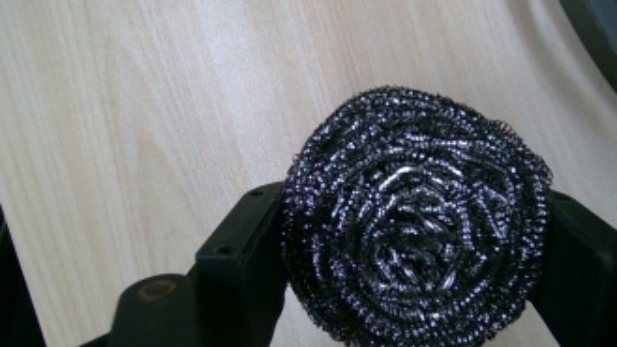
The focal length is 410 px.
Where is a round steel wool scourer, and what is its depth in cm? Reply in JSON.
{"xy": [417, 184], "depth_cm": 6.6}
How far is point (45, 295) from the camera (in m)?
0.169
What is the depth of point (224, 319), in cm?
6.5
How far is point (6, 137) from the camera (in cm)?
16.7
